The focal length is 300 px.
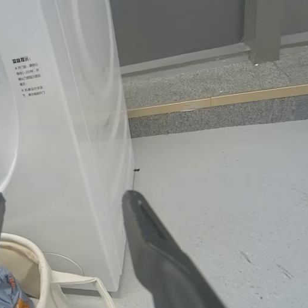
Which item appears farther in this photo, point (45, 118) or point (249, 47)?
point (249, 47)

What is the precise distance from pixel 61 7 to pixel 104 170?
261 mm

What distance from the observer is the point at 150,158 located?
3.256 ft

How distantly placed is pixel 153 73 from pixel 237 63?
0.30 meters

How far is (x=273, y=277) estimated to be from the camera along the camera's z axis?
636 mm

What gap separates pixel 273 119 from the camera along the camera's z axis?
108.6 cm

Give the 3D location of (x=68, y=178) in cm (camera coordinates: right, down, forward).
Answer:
(-11.9, 3.5, 40.7)

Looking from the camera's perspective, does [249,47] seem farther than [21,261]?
Yes

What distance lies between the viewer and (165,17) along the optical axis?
1163 millimetres

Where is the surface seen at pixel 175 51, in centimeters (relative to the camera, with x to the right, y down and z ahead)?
(7.6, -40.2, 123.3)

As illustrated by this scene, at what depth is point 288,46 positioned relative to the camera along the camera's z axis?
1.29 meters

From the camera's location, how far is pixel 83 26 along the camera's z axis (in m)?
0.43

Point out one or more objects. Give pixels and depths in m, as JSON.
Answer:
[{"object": "washing machine", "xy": [53, 139], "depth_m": 0.372}]

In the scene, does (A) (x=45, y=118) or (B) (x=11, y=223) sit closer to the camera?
(A) (x=45, y=118)

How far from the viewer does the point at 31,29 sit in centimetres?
29.5

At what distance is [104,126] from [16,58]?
24.3 centimetres

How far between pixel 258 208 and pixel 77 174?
52.1 cm

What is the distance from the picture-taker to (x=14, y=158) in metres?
0.39
